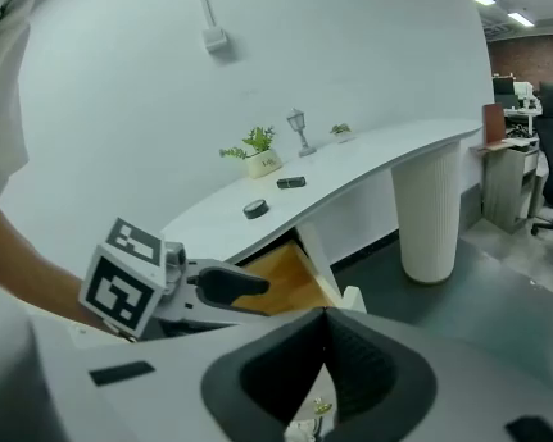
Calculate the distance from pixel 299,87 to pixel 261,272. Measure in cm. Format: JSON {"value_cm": 75.9}
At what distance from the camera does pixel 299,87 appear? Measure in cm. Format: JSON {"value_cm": 73.7}
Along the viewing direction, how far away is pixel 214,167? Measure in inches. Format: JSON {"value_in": 32.7}
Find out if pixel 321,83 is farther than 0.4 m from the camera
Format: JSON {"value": true}
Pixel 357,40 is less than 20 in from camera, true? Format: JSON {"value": false}
